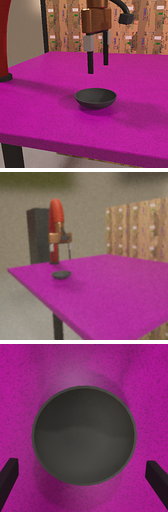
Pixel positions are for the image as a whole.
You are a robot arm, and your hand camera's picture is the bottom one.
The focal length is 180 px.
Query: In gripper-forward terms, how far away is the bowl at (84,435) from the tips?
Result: 10.5 centimetres
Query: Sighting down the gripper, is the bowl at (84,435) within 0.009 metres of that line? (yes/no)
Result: no
